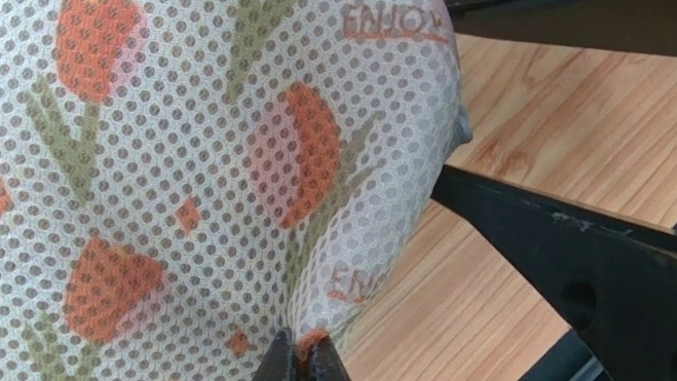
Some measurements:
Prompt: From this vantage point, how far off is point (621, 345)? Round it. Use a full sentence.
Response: Measured from the camera, point (621, 345) is 10 cm away.

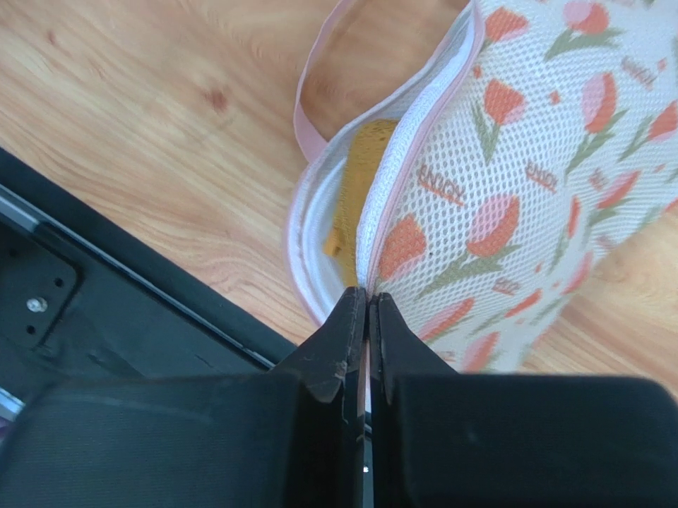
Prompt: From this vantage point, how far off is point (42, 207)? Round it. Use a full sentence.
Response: Measured from the camera, point (42, 207) is 35 cm away.

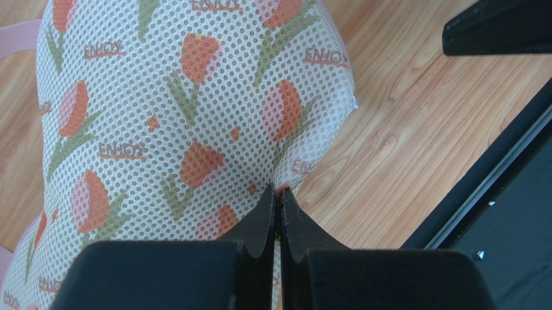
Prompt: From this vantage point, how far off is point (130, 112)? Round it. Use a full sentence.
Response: Measured from the camera, point (130, 112) is 13 cm away.

